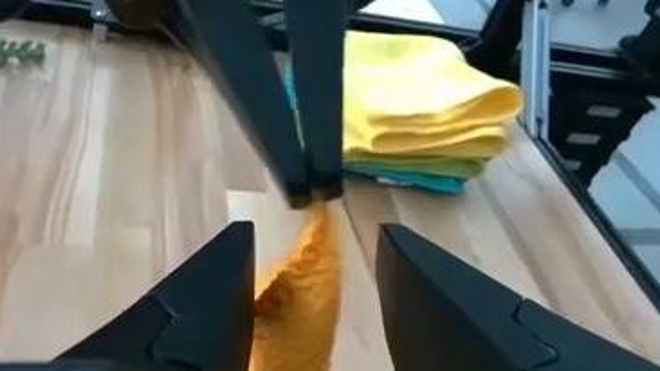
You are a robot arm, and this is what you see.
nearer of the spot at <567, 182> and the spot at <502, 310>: the spot at <502, 310>
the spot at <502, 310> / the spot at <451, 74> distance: 42.2 cm
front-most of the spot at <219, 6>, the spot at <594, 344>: the spot at <594, 344>
